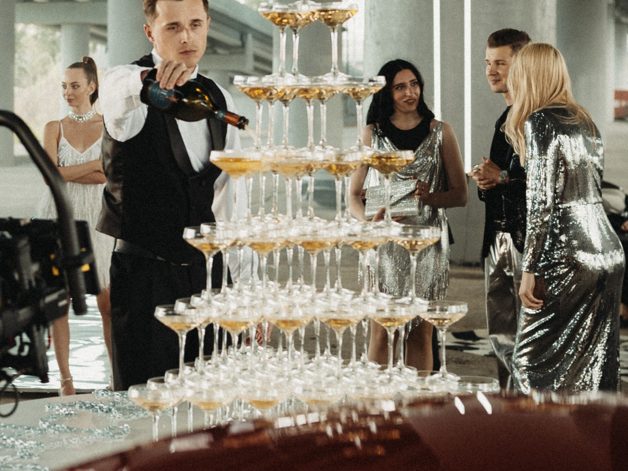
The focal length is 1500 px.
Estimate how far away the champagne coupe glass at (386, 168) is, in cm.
308.1
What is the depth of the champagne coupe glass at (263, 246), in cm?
301.0
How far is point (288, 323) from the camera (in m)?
2.93
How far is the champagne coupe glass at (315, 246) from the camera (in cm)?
300.3
